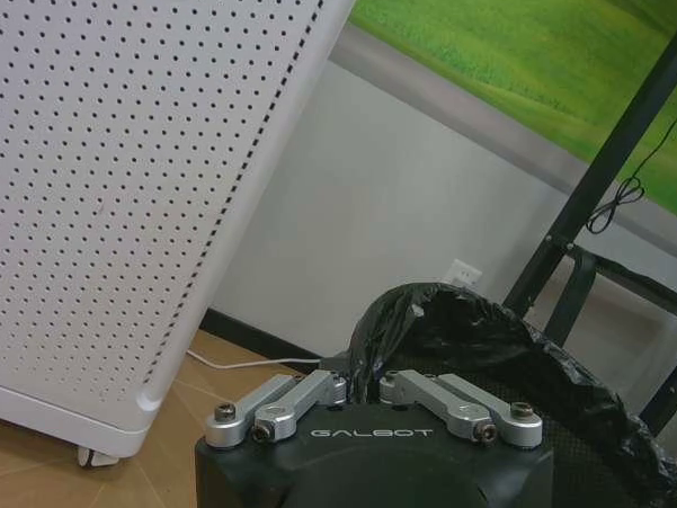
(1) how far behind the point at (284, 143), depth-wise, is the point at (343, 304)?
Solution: 0.586 metres
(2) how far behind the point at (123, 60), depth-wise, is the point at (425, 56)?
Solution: 0.523 metres
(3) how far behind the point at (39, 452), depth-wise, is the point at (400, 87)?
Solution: 0.403 metres
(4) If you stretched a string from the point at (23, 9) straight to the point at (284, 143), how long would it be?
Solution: 0.277 metres
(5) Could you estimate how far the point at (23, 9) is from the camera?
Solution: 0.427 metres
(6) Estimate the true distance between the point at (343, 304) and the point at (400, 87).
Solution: 0.520 metres
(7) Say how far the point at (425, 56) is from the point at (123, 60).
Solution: 0.700 metres
